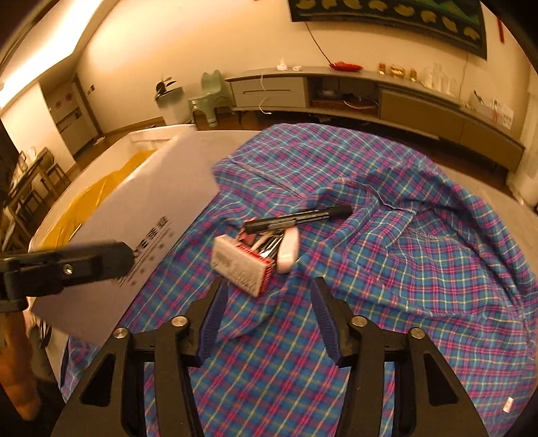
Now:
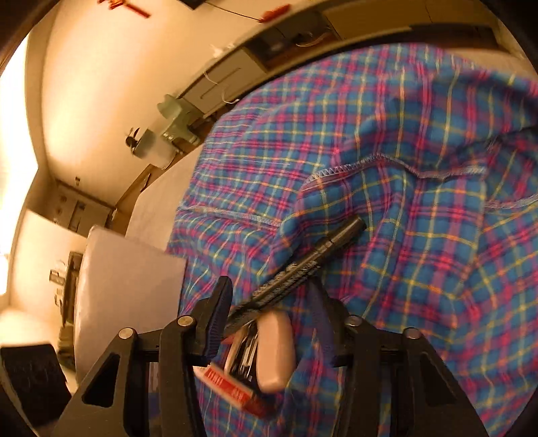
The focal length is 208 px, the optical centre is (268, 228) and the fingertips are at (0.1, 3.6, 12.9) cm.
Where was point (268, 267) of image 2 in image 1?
[301, 206]
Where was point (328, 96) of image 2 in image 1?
[359, 153]
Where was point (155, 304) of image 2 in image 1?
[188, 202]
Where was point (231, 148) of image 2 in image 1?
[287, 146]
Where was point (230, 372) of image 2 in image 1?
[257, 249]
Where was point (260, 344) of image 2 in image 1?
[284, 239]
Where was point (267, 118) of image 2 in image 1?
[320, 144]
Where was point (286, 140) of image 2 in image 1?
[325, 160]
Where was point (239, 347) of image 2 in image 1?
[268, 237]
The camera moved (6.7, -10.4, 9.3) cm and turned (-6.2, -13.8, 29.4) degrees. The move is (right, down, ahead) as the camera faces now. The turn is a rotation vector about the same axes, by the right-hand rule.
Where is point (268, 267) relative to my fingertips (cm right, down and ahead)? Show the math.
In image 1: (301, 206)
Lens distortion: small
With the camera's turn undone = (301, 206) rotated by (6.2, 13.8, -29.4) degrees = (332, 154)
Shift in y = 154 − 267 = -113 px
Pixels from centre = 154 − 228 = -74 px
Depth = (focal length × move down − pixels from centre × move ahead) ÷ shift = (208 × (-10.4) − (-74) × 9.3) ÷ (-113) = (-2163.2 − (-688.2)) ÷ (-113) = -1475 ÷ (-113) = 13.1 cm
Right of the camera = (x − centre x) × depth ÷ focal length = (268 − 268) × 13.1 ÷ 208 = 0.0 cm
Down from the camera = (y − centre y) × depth ÷ focal length = (267 − 228) × 13.1 ÷ 208 = 2.5 cm
From the fingertips = (right, down, depth) − fingertips = (0.0, 2.5, 13.1) − (0.1, 3.6, 12.9) = (-0.1, -1.1, 0.2) cm
Between the fingers? maybe
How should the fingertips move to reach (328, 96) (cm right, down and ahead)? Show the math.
In image 1: (359, 153)
Lens distortion: significant, but it mostly cancels in the depth
With the camera's turn undone = (359, 153) rotated by (6.2, 13.8, -29.4) degrees = (365, 59)
Shift in x = 365 − 328 = 37 px
Pixels from centre = 365 − 268 = 97 px
Depth = (focal length × move right − pixels from centre × move ahead) ÷ shift = (208 × 6.7 − 97 × 9.3) ÷ 37 = (1393.6 − 902.1) ÷ 37 = 491.5 ÷ 37 = 13.3 cm
Right of the camera ≈ 4.6 cm
Down from the camera ≈ -10.3 cm
From the fingertips = (right, down, depth) − fingertips = (4.6, -10.3, 13.3) − (0.1, 3.6, 12.9) = (4.5, -13.9, 0.4) cm
Between the fingers? no
